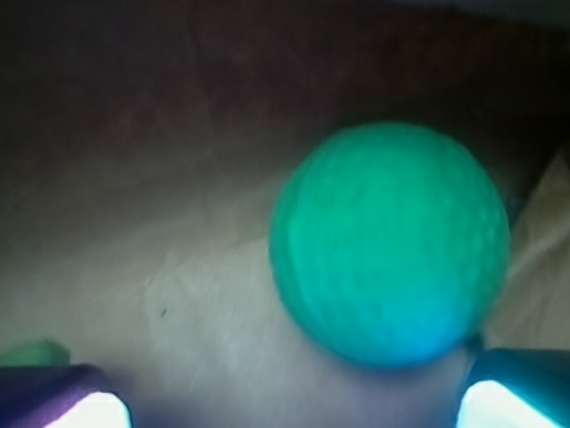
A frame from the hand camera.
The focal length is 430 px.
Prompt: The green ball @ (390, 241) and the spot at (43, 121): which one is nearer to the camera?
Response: The green ball @ (390, 241)

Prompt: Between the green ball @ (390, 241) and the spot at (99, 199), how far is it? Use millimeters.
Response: 69 mm

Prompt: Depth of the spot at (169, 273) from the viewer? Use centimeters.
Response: 9.7 cm

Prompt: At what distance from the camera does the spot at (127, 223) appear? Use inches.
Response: 3.8 in

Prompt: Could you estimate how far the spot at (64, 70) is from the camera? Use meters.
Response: 0.085 m

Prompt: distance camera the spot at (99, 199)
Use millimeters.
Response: 97 mm

